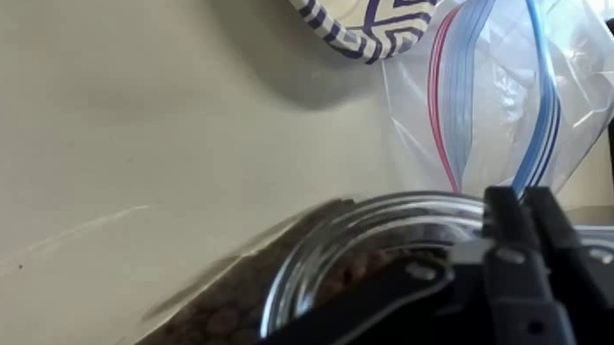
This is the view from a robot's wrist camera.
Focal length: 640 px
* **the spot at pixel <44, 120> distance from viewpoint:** 24 cm
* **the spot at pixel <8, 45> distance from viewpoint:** 23 cm
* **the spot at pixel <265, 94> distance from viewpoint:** 32 cm
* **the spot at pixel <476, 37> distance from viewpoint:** 35 cm
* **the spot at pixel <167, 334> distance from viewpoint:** 18 cm
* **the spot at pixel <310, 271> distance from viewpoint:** 17 cm
